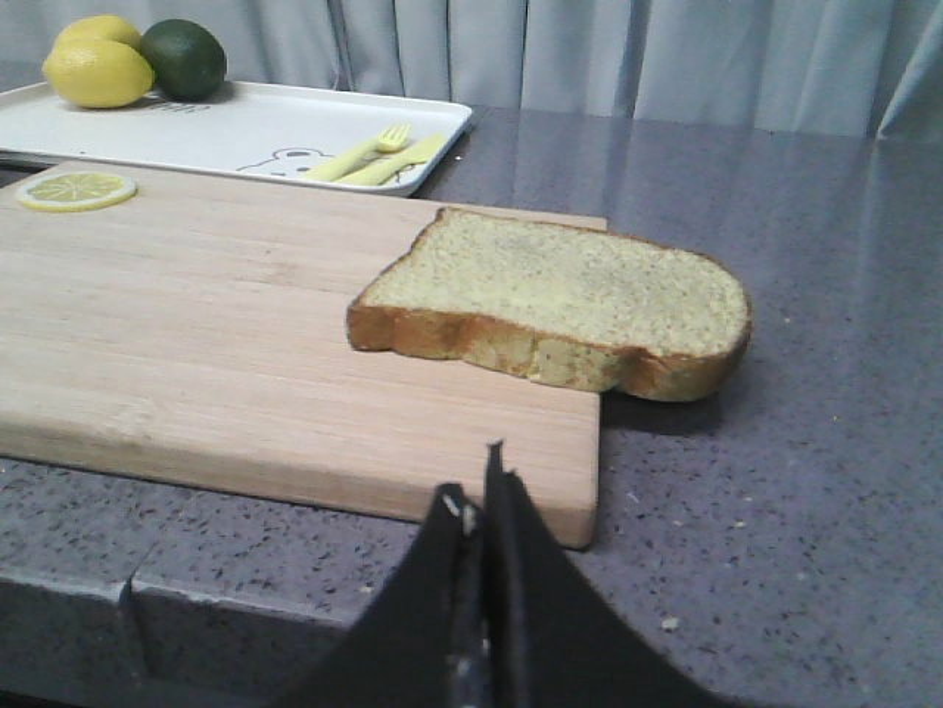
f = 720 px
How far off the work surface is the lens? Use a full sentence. The camera is 154 mm above the work surface.
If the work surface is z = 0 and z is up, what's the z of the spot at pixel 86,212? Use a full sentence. Relative to the work surface, the height of the spot at pixel 86,212 is 16 mm.
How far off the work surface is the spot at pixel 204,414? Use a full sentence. Measured up from the work surface, the spot at pixel 204,414 is at 15 mm.
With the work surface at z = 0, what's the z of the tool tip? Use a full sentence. The tool tip's height over the work surface is 70 mm.
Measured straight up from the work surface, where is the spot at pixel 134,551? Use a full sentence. The spot at pixel 134,551 is 0 mm above the work surface.
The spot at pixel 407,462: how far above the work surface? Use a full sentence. Relative to the work surface, the height of the spot at pixel 407,462 is 15 mm.
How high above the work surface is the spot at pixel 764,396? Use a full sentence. The spot at pixel 764,396 is 0 mm above the work surface.
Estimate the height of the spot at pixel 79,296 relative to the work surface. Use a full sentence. The spot at pixel 79,296 is 16 mm above the work surface.
